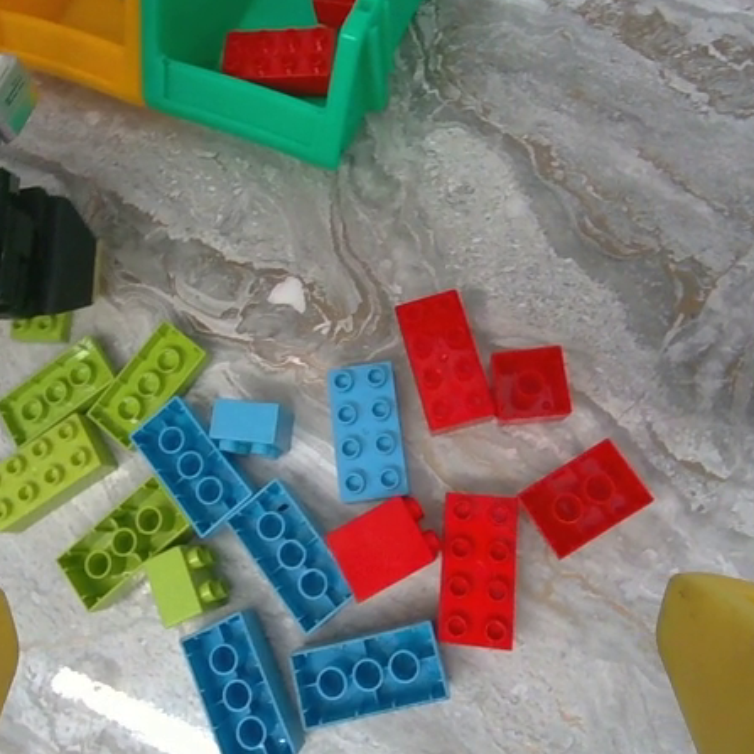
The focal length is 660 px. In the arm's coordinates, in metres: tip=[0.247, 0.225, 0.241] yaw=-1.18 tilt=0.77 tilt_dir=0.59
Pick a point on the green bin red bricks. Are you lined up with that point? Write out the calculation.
Green bin red bricks: at (280, 56)
Where the gripper would land, going straight down: (427, 583)
Gap right in the picture ≈ -0.062 m
Gap up in the picture ≈ 0.281 m
Picture right, in the arm's axes = (cos(yaw), sin(yaw)) = (cos(-1.18), sin(-1.18)) = (0.381, -0.925)
Picture up, in the arm's axes = (-sin(yaw), cos(yaw)) = (0.925, 0.381)
Move = gap right * picture right + gap up * picture up = -0.062 * (0.381, -0.925) + 0.281 * (0.925, 0.381) = (0.236, 0.164) m
Target = tip + move = (0.247, 0.225) + (0.236, 0.164) = (0.483, 0.389) m
Length of the move = sqrt(0.236^2 + 0.164^2) = 0.287 m
Lined up (within 0.02 m)? 0.287 >= 0.02, so no
